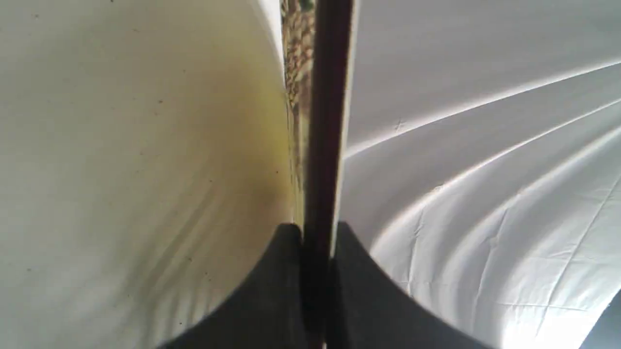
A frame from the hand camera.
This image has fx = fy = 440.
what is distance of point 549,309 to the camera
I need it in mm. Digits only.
1882

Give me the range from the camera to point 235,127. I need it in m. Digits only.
0.297

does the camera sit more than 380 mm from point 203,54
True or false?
False

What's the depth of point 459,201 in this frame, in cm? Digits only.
156.4

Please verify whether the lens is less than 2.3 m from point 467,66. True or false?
True

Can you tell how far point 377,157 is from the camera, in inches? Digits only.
58.4

